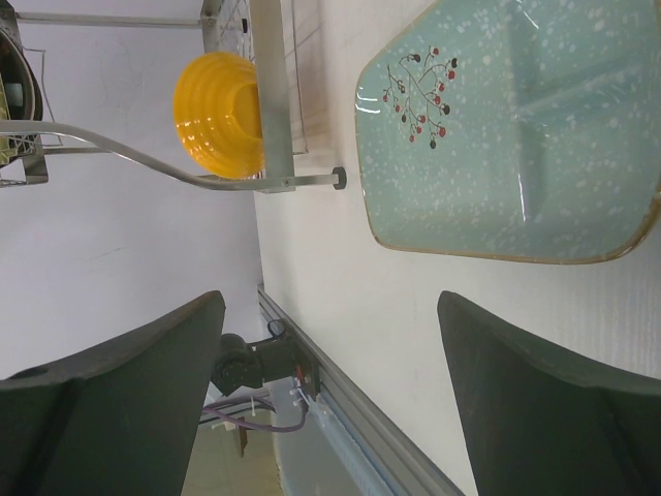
> Which way should the gripper move sideways to get away from the yellow bowl near 217,100, left or right? Return JSON.
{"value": "right"}
> Relative position in the image: is the teal dish near 508,114 right or left of the yellow bowl near 217,100? Return JSON.
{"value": "right"}
> Against the yellow bowl near 217,100, is the teal dish near 508,114 nearer to or farther from the camera? Reply closer or farther. Return JSON.
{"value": "closer"}
